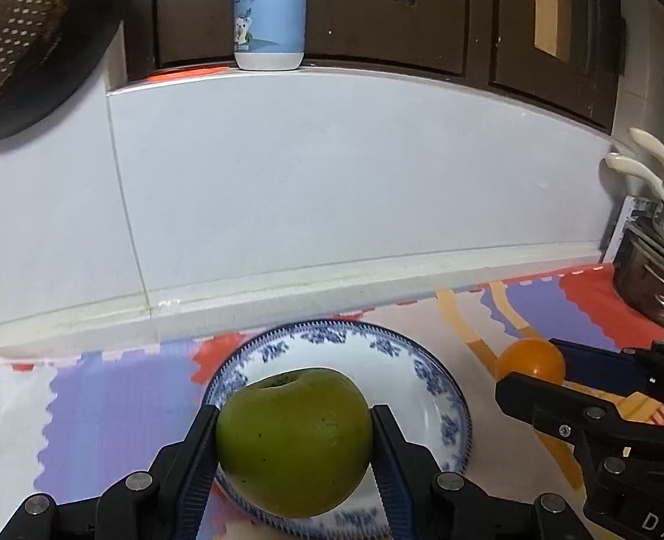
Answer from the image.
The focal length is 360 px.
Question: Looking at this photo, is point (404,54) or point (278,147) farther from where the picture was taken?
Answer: point (404,54)

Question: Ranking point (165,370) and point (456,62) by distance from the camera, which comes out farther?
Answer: point (456,62)

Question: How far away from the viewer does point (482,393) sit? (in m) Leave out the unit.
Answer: 0.306

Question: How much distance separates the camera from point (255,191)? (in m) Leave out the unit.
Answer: 0.299

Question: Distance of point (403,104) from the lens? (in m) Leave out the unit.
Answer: 0.303

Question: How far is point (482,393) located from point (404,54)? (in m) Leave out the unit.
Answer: 0.356

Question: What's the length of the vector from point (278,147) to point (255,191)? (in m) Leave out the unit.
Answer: 0.043

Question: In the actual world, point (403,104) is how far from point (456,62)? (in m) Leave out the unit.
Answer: 0.142

